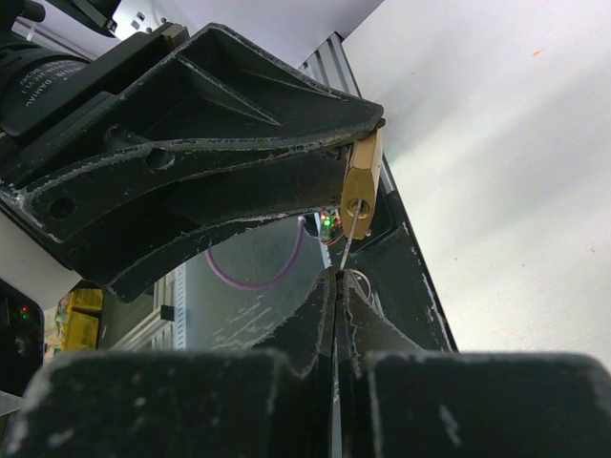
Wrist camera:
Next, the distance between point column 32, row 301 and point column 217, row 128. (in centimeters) About 10 centimetres.
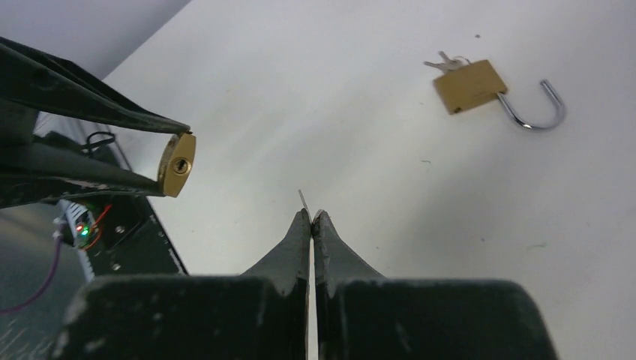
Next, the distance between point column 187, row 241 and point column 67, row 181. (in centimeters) About 29 centimetres.
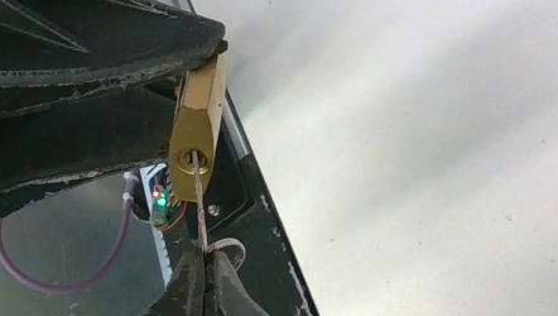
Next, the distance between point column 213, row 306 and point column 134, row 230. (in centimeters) About 47 centimetres.
